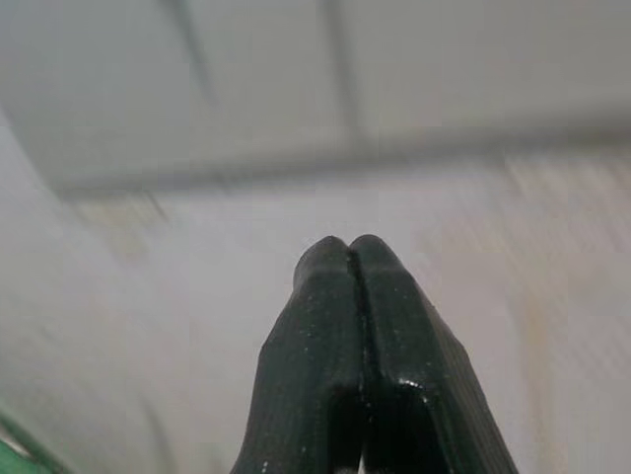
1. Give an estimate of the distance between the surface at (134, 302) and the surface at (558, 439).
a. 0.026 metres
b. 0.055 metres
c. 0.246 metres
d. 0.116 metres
c
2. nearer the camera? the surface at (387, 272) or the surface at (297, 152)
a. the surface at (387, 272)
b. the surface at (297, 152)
a
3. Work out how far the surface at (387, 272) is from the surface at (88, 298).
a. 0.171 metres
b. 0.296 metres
b
